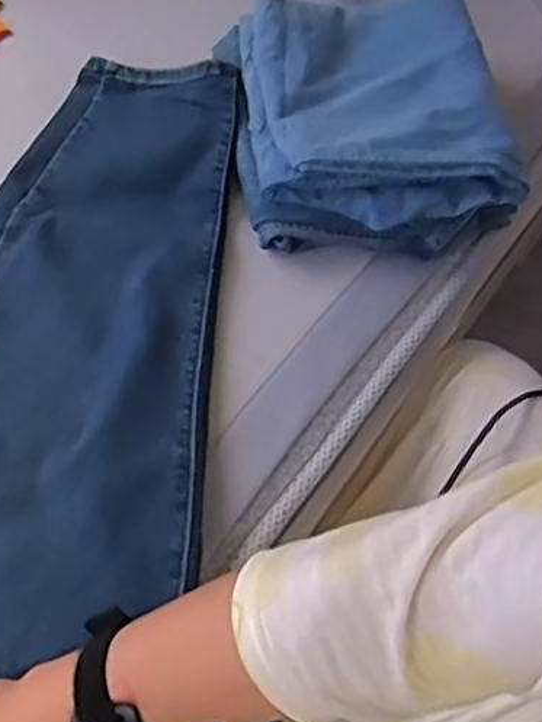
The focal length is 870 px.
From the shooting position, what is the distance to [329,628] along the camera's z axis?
367 millimetres

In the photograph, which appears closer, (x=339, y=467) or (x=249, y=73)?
(x=339, y=467)

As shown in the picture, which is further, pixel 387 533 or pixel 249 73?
pixel 249 73

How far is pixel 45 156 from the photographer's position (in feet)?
2.582

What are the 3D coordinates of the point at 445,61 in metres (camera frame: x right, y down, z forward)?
(0.163, -0.280, 0.813)

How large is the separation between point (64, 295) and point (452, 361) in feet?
1.108

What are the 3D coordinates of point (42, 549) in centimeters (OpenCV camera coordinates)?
(-15.8, 13.0, 59.3)

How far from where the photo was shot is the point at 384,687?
0.379m

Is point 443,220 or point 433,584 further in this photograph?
point 443,220

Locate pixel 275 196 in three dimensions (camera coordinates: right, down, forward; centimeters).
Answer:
(0.3, -14.3, 75.2)

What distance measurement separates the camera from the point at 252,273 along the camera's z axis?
0.772 metres

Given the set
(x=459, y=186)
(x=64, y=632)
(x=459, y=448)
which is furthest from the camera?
(x=459, y=186)

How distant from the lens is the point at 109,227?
2.459ft

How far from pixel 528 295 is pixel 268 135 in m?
0.813

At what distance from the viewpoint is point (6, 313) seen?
2.263ft

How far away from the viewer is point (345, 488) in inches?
26.78

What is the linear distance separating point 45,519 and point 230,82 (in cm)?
44.9

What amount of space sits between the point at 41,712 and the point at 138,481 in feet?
0.642

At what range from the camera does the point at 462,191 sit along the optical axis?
76.4 centimetres

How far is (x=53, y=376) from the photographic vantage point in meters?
0.655

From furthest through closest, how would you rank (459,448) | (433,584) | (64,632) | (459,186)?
(459,186) > (459,448) > (64,632) > (433,584)

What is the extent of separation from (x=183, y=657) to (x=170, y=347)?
302mm
